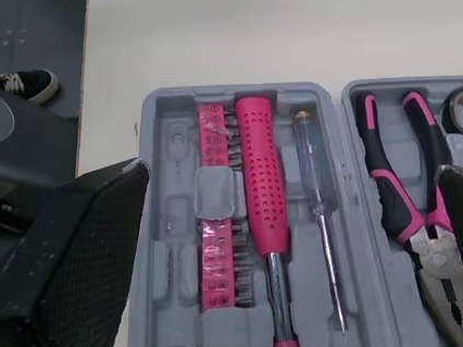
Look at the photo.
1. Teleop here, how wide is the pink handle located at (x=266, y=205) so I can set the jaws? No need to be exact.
~0.02 m
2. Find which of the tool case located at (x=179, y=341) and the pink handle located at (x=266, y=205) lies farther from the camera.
The pink handle
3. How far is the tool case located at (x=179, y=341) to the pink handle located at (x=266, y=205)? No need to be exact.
~0.08 m
